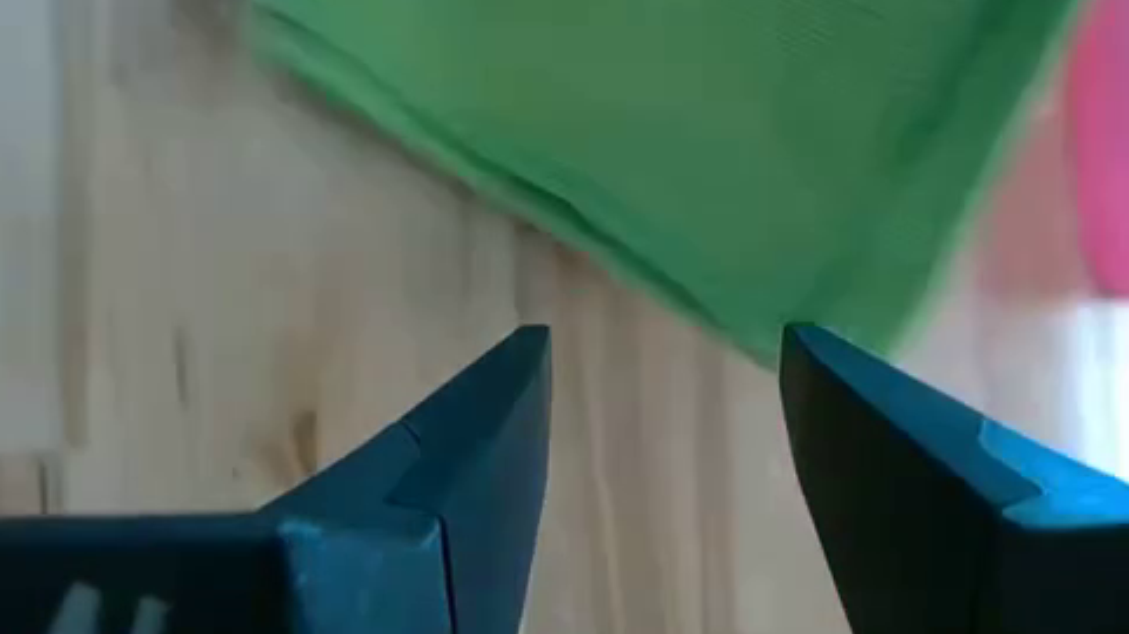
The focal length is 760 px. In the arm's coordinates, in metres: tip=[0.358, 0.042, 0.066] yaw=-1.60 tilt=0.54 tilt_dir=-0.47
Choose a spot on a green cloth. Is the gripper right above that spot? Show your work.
Green cloth: pixel (695, 12)
Going straight down, the gripper lands at: (564, 339)
Error right in the picture ≈ 0.030 m
Error up in the picture ≈ 0.080 m
Picture right, in the arm's axes = (cos(yaw), sin(yaw)) = (cos(-1.60), sin(-1.60)) = (-0.029, -1.000)
Picture up, in the arm's axes = (-sin(yaw), cos(yaw)) = (1.000, -0.029)
Move = error right × picture right + error up × picture up = 0.030 × (-0.029, -1.000) + 0.080 × (1.000, -0.029) = (0.079, -0.032) m
Goal = tip + move = (0.358, 0.042) + (0.079, -0.032) = (0.437, 0.010) m
Distance to move = √(0.079² + (-0.032)²) = 0.085 m
Lined up (within 0.02 m)? 0.085 ≥ 0.02, so no
